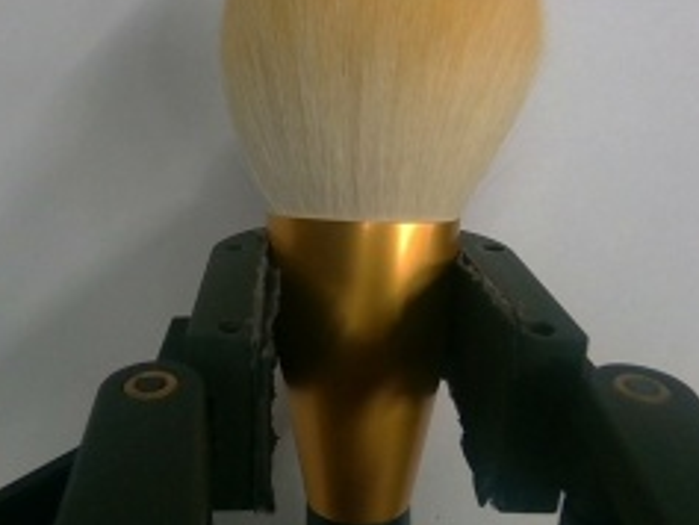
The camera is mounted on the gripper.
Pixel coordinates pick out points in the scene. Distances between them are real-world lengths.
Between the spot at pixel (204,4) and the spot at pixel (252,414), how far is it? Use a full sentence.
=> The spot at pixel (204,4) lies at a distance from the spot at pixel (252,414) of about 9.7cm.
Between the spot at pixel (222,367) and the spot at pixel (514,379), how far is it? Use a full sentence.
=> The spot at pixel (222,367) lies at a distance from the spot at pixel (514,379) of about 3.2cm.
Between the spot at pixel (482,429) and the spot at pixel (302,95), how far is it? Use a full sentence.
=> The spot at pixel (482,429) lies at a distance from the spot at pixel (302,95) of about 4.5cm.
What's the camera depth reading for the spot at pixel (204,4)? Use a full sentence.
=> The picture puts the spot at pixel (204,4) at a depth of 13.2cm.
For the spot at pixel (482,429) and the spot at pixel (532,151), whose distance to the camera is larger? Use a full sentence.
=> When the spot at pixel (482,429) and the spot at pixel (532,151) are compared by camera distance, the farther is the spot at pixel (532,151).
